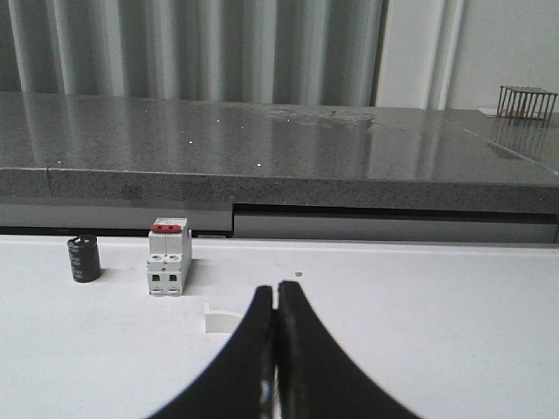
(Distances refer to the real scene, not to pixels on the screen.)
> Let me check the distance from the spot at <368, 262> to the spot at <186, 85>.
~29.1 inches.
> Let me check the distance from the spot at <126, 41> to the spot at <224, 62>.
~9.2 inches.
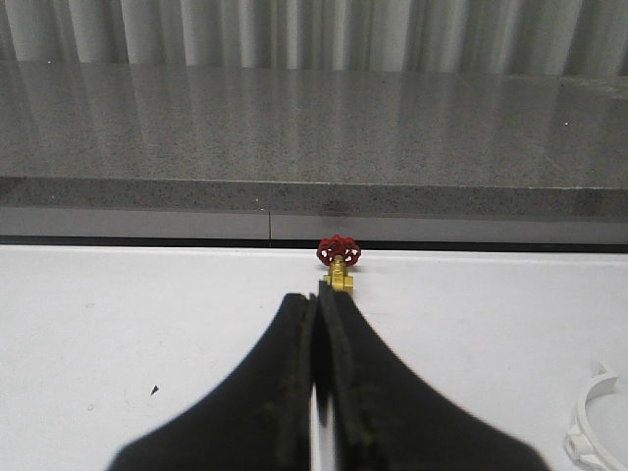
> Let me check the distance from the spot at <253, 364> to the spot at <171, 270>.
~20.1 inches.
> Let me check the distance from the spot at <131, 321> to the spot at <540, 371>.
~15.5 inches.
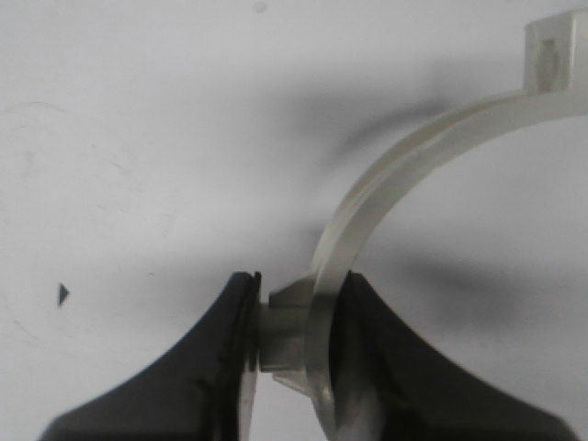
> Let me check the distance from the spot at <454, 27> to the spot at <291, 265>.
~4.3 inches.
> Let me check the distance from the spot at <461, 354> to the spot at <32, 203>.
~7.2 inches.
